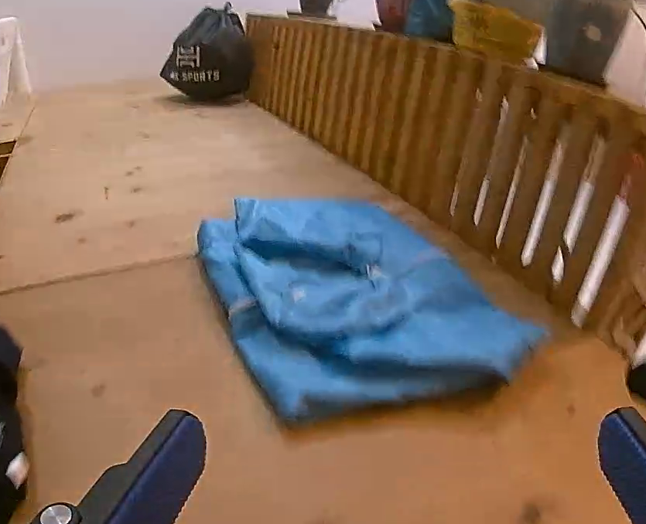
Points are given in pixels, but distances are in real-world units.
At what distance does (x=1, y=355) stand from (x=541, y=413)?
0.44 metres

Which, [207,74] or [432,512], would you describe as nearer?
[432,512]

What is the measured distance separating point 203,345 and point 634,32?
121.63 inches

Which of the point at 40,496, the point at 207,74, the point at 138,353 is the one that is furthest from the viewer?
the point at 207,74

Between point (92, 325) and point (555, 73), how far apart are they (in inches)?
24.01

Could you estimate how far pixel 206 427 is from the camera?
12.92 inches

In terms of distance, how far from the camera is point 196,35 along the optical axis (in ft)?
3.54

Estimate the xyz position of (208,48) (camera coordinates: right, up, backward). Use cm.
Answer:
(-29.9, 52.0, -107.2)

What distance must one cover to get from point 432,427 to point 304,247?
0.739 feet

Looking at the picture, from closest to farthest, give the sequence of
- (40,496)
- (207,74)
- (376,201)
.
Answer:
1. (40,496)
2. (376,201)
3. (207,74)

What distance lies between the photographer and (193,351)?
396 millimetres

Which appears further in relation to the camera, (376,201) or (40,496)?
(376,201)

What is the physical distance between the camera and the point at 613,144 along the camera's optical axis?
0.42 meters

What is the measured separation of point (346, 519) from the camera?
0.27 meters

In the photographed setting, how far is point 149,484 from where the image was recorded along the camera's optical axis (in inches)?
3.68

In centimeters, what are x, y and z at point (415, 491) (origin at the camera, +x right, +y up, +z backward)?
(5.9, -15.8, -29.6)

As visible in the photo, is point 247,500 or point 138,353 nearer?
point 247,500

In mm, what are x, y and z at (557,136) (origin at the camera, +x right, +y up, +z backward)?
(264, 147, -485)

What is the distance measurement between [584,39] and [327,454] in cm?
55.9

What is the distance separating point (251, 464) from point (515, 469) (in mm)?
194

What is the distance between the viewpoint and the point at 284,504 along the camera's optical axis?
0.28m

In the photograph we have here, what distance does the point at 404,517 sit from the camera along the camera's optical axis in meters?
0.28

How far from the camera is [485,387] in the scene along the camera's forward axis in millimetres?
390
